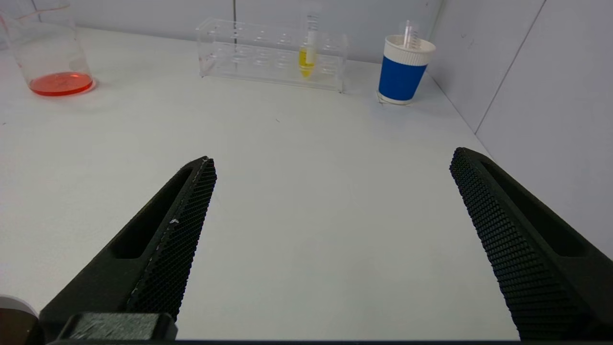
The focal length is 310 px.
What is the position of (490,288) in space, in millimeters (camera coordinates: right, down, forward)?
(149, 92, 255)

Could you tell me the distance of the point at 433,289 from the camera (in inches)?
9.76

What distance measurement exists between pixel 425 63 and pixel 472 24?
0.119 m

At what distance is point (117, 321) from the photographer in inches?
2.41

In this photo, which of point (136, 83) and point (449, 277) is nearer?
point (449, 277)

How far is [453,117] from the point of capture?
50.3cm

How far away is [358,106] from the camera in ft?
1.614

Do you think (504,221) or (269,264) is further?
(269,264)

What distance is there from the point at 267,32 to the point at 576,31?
0.509 meters

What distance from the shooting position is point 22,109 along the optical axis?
377 millimetres

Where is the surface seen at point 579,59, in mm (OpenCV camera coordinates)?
(262, -113, 300)

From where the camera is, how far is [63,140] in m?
0.340

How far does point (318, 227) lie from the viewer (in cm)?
28.6

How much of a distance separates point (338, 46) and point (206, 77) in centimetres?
29.0

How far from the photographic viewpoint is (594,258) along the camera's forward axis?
7.3 cm

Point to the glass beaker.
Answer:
(52,52)

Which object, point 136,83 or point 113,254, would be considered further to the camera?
point 136,83

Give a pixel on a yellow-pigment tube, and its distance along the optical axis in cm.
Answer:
[306,60], 50.0 cm

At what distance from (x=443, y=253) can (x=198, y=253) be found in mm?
212
